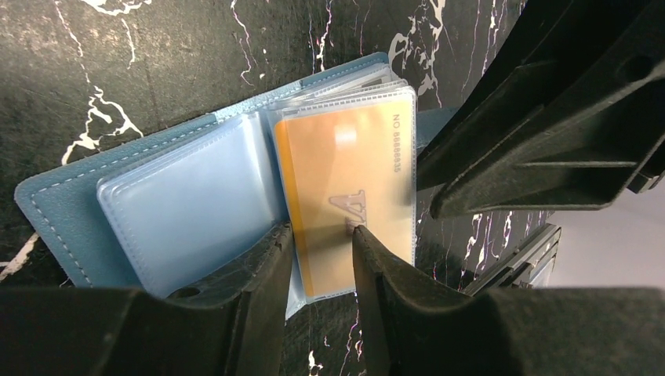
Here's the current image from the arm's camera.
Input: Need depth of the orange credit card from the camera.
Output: 0.14 meters.
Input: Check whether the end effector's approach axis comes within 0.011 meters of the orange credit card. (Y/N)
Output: N.
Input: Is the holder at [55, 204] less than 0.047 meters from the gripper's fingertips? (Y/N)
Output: N.
